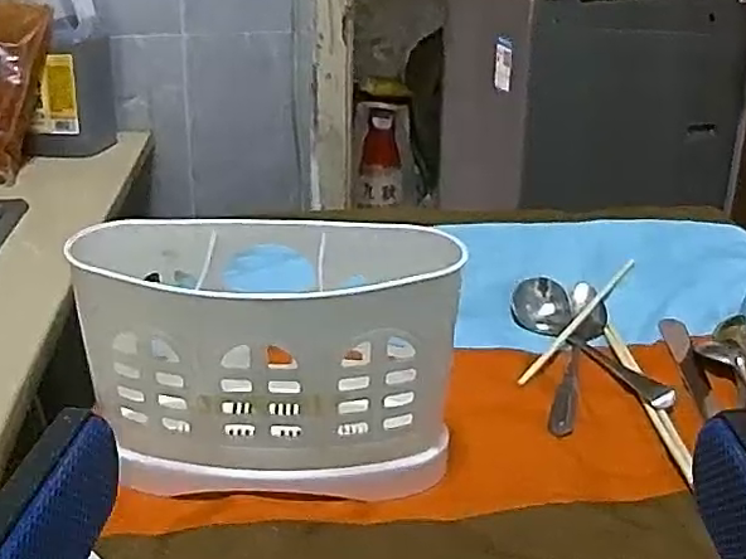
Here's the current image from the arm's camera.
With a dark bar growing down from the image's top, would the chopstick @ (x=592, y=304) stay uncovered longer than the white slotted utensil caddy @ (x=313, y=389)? no
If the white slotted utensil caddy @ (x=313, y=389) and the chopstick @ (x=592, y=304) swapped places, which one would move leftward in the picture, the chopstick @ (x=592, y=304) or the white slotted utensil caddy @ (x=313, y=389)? the chopstick
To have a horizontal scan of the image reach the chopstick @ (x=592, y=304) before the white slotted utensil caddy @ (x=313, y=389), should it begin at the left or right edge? right
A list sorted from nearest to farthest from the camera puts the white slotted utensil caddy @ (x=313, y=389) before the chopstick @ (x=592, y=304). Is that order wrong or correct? correct
